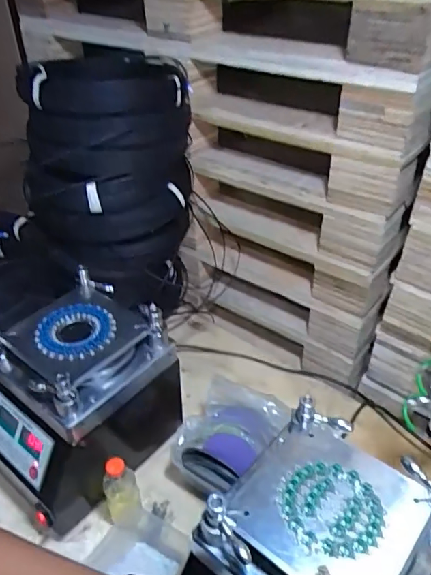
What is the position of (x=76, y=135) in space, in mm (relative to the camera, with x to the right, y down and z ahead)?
(-232, -253, 828)

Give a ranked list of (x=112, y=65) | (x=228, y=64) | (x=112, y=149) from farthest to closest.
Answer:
1. (x=112, y=65)
2. (x=228, y=64)
3. (x=112, y=149)

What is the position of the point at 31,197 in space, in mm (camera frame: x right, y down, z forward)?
(-362, -176, 973)

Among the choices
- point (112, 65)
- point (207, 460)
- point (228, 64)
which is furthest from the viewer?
point (112, 65)

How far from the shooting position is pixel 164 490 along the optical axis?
84.6 centimetres

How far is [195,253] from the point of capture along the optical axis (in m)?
1.287

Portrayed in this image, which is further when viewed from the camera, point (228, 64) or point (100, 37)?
point (100, 37)

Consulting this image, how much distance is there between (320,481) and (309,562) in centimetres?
9.2

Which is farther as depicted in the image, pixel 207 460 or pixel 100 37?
pixel 100 37

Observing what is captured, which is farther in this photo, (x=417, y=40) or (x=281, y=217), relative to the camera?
(x=281, y=217)

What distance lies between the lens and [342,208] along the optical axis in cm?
95.3

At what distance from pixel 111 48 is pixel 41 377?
2.593 feet

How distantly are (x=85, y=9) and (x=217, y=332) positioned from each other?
0.792m

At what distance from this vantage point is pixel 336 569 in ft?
1.569

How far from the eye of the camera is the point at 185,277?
4.330 ft

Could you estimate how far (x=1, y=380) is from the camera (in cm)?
74.9

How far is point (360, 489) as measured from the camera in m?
0.544

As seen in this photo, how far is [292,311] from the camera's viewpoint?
48.10 inches

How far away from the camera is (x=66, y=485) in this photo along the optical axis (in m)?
0.825

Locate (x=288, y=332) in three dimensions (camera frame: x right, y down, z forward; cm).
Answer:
(18.3, 11.4, 126.1)

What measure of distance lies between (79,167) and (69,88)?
12.7 cm

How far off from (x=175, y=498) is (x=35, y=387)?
1.070 feet

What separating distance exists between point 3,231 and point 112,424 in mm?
449
